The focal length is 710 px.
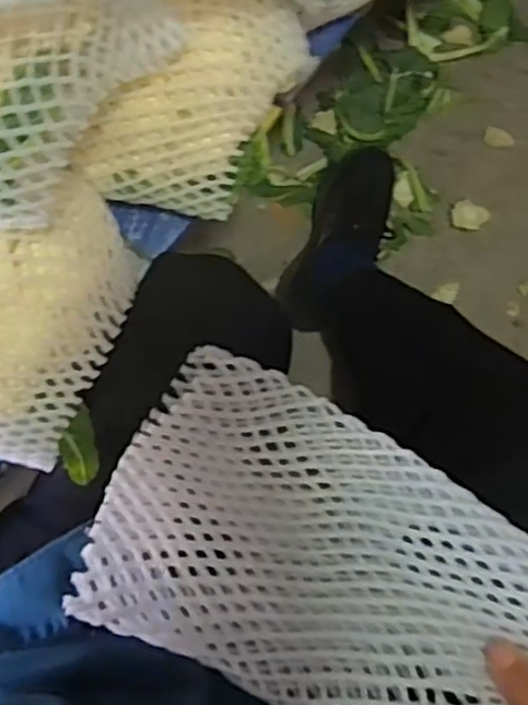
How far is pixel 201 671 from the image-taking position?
0.484m

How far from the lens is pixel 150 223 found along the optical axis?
0.542 meters

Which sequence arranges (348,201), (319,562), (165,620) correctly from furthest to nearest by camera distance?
(348,201), (319,562), (165,620)

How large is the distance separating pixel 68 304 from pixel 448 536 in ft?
0.930

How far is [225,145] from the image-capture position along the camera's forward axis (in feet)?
1.545

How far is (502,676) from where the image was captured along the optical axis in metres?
0.489

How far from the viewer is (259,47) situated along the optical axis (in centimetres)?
44.6

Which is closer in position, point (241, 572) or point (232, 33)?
point (232, 33)

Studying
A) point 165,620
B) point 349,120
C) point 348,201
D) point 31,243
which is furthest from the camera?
point 349,120

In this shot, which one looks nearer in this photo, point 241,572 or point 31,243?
point 31,243

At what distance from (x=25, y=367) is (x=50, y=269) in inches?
2.39

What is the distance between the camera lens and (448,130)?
1050 mm

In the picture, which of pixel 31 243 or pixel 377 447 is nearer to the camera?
pixel 31 243

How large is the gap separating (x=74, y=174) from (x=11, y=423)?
170 millimetres

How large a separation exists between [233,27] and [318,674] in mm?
402

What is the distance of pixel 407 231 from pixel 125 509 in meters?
0.673

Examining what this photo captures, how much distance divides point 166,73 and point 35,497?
30.3 cm

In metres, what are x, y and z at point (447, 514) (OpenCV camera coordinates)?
(0.112, 0.094, 0.506)

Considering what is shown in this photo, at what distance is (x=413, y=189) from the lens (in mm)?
1030

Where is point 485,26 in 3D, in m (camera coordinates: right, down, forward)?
(0.352, -0.519, 1.098)

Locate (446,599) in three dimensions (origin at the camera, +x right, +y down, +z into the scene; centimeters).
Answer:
(11.1, 14.7, 52.1)

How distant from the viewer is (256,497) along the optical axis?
50.9cm

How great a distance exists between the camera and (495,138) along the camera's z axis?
1.056 m
